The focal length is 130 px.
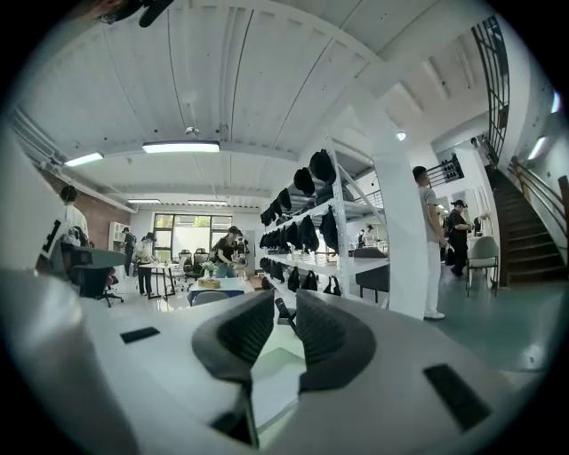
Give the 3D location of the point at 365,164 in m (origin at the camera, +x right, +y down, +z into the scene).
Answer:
(0.732, -0.537, 1.026)

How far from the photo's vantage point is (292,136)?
1.913 metres

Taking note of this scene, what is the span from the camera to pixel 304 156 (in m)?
2.099

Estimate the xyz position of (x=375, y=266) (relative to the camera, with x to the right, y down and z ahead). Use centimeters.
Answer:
(61.8, 27.8, 77.7)

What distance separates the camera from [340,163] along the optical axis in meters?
1.023

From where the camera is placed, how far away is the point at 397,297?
699 millimetres

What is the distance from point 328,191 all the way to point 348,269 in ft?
2.244

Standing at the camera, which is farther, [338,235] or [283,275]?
[283,275]

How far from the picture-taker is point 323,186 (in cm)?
115.2

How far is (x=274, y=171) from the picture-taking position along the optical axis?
2.956m

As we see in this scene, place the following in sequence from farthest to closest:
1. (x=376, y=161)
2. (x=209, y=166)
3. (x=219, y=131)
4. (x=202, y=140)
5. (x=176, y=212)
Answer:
(x=176, y=212)
(x=209, y=166)
(x=219, y=131)
(x=202, y=140)
(x=376, y=161)

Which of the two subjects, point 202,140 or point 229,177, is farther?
point 229,177

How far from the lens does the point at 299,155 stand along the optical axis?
2.266 metres

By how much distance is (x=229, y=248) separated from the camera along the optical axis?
7.424ft

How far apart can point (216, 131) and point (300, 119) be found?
4.151ft

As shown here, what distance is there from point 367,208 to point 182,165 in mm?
3316

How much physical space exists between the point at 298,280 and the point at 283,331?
0.604 meters
